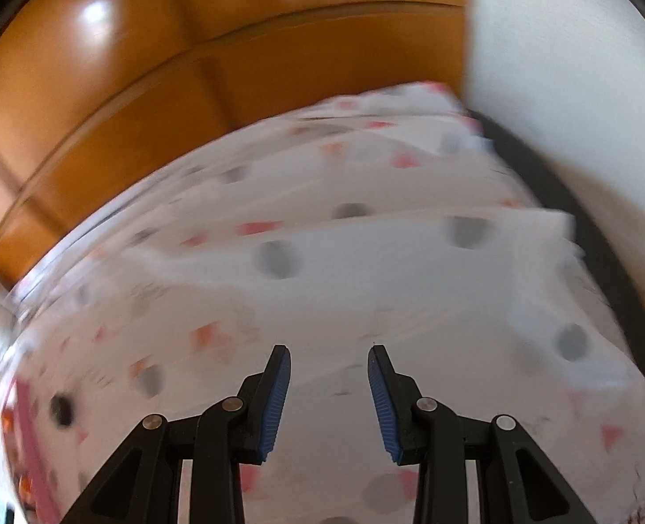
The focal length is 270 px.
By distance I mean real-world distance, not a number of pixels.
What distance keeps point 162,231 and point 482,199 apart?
1.110 feet

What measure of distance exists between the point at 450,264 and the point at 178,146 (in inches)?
14.66

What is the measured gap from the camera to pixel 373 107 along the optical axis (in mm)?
276

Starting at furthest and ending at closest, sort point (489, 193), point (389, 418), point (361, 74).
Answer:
point (361, 74), point (489, 193), point (389, 418)

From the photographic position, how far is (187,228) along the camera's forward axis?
0.859 feet

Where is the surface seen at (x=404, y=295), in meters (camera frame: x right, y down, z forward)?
(0.057, 0.023, 0.181)

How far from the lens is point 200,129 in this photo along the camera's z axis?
12.58 inches

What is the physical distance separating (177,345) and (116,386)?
95mm

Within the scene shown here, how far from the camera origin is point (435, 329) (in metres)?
0.172

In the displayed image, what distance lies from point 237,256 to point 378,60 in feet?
1.066

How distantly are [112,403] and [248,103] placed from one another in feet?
1.282

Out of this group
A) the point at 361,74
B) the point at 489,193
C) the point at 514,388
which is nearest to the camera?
the point at 514,388

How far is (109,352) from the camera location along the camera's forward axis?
21.8cm

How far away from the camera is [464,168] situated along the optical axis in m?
0.247

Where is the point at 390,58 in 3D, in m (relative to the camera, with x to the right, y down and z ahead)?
(0.093, -0.291, 0.296)

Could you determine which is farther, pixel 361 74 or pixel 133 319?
pixel 361 74

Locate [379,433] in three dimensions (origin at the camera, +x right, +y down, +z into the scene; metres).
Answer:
(0.036, 0.108, 0.145)

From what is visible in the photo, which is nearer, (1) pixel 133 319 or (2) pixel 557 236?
(2) pixel 557 236

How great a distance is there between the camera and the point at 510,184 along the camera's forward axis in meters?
0.234

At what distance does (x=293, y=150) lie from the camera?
0.860 feet

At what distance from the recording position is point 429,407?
0.228ft

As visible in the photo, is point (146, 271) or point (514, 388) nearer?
point (514, 388)

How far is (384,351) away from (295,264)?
4.22 inches
